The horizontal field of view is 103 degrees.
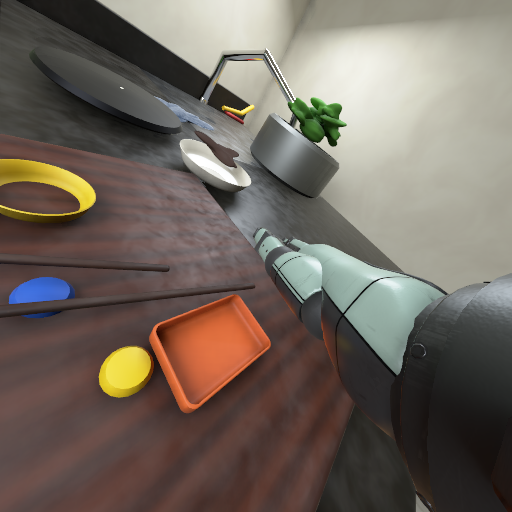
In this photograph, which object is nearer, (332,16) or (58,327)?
(58,327)

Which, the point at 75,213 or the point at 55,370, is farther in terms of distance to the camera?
the point at 75,213

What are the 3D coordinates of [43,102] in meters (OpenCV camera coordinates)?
(-0.478, -0.345, 0.458)

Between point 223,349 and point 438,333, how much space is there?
0.814 ft

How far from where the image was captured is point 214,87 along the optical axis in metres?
1.473

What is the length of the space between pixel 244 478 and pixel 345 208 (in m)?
2.014

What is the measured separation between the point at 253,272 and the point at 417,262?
177.0cm

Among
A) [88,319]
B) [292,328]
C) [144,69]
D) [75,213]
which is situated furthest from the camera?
[144,69]

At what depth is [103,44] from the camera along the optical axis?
41.69 inches

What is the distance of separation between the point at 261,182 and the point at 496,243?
1.635 m

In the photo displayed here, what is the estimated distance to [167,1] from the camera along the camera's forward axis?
1.355 meters

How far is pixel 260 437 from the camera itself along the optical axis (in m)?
0.214

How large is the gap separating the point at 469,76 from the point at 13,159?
225.8cm

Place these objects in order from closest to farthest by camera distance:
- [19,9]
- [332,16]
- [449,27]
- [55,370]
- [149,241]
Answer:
1. [55,370]
2. [149,241]
3. [19,9]
4. [449,27]
5. [332,16]

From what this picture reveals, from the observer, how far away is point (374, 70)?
1627 mm

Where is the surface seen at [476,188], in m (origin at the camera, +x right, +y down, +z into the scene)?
(1.482, -0.454, 1.368)

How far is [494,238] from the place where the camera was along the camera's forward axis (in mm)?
1347

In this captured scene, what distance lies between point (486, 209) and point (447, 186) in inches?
10.58

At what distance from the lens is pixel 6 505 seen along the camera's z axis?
120 millimetres

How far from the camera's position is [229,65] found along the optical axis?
185.3cm

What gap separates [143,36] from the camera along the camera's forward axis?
1121mm

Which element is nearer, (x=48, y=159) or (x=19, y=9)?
(x=48, y=159)

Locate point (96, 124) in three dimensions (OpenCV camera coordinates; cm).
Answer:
(-40.3, -33.3, 51.5)
